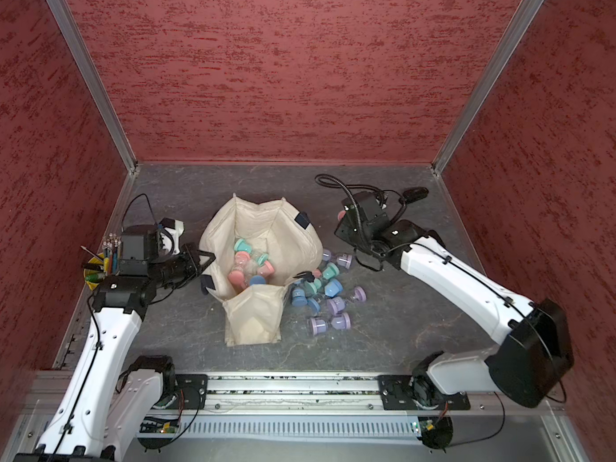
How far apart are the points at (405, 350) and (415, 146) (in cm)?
71.6
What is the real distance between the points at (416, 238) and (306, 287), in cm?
42.4
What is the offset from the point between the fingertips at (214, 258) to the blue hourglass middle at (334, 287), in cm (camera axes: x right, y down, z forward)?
30.8, 11.0, 13.5
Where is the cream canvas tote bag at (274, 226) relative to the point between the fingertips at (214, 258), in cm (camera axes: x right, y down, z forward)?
14.1, -5.2, 20.6
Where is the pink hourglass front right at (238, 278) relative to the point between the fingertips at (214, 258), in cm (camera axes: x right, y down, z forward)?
4.4, 7.6, 11.2
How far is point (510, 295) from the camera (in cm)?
45.6
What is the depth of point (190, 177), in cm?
119.0
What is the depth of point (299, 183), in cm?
117.2
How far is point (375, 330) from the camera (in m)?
0.854
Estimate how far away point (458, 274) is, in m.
0.504
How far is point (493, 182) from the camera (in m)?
0.983
